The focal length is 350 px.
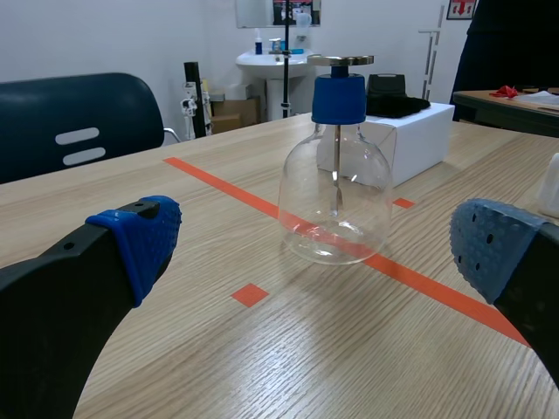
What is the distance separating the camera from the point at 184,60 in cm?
233.0

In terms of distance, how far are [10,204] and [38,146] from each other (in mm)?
414

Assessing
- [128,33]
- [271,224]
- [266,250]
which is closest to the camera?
[266,250]

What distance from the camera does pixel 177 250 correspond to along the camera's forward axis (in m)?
0.308

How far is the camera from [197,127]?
6.522 feet

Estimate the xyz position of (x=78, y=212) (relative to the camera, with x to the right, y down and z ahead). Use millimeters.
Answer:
(-225, -4, 376)

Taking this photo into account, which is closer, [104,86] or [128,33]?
[104,86]

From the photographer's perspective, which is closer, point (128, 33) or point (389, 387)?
point (389, 387)

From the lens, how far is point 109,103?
2.826 ft

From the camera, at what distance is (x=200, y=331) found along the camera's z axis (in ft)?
0.737

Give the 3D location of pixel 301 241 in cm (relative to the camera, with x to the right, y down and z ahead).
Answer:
(1.5, 2.0, 27.3)

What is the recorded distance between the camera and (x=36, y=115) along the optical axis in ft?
2.356

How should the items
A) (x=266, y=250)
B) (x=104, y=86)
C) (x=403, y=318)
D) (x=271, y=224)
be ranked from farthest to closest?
(x=104, y=86) > (x=271, y=224) > (x=266, y=250) > (x=403, y=318)

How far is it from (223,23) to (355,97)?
8.720 ft

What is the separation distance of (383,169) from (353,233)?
0.175ft

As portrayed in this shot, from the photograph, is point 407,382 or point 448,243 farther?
point 448,243

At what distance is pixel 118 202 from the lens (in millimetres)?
395

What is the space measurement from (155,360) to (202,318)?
4.1 cm

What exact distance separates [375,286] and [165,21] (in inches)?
93.76

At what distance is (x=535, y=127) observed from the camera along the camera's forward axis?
0.720 m

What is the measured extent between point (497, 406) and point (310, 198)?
16.4 cm

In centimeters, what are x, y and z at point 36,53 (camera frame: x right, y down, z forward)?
(-122.4, -80.7, 169.0)

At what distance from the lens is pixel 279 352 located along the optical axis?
0.209m
